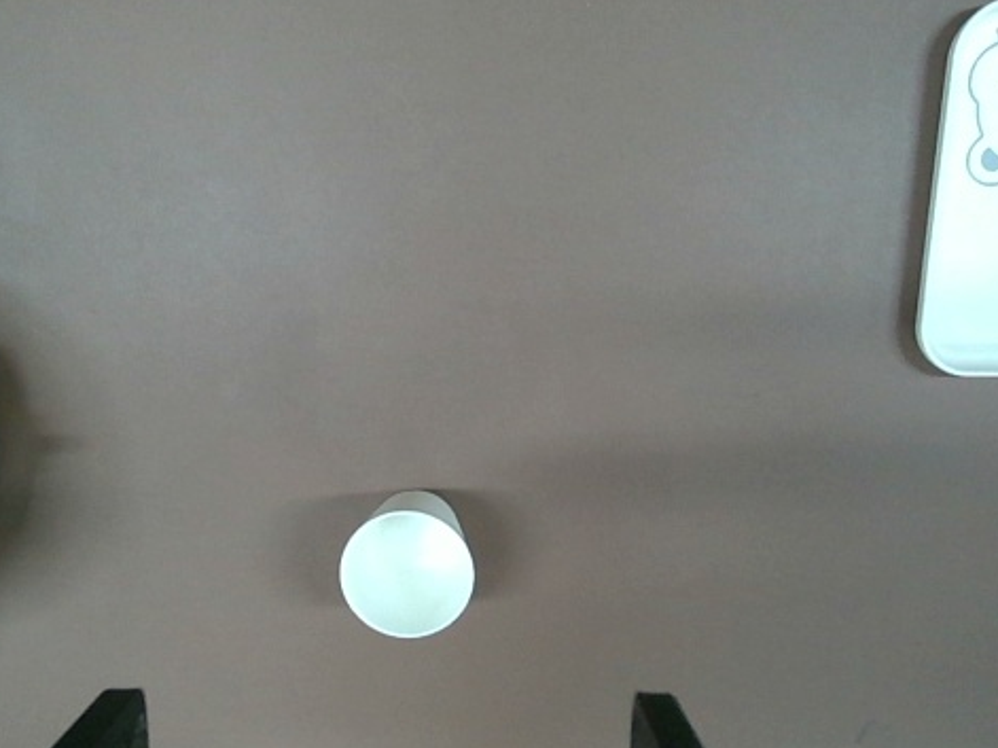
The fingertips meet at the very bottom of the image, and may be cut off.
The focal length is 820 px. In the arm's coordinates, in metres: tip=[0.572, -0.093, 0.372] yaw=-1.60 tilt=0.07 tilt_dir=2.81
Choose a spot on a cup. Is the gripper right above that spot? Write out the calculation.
Cup: at (407, 571)
Going straight down, the gripper lands at: (438, 429)
Error right in the image ≈ -0.016 m
Error up in the image ≈ -0.067 m
Image right, in the arm's axes = (cos(yaw), sin(yaw)) = (cos(-1.60), sin(-1.60)) = (-0.029, -1.000)
Image up, in the arm's axes = (-sin(yaw), cos(yaw)) = (1.000, -0.029)
Move = error right · image right + error up · image up = -0.016 · (-0.029, -1.000) + (-0.067) · (1.000, -0.029) = (-0.067, 0.018) m
Goal = tip + move = (0.572, -0.093) + (-0.067, 0.018) = (0.505, -0.075) m
Distance to move = √((-0.067)² + 0.018²) = 0.069 m
Lined up (within 0.02 m)? 0.069 ≥ 0.02, so no
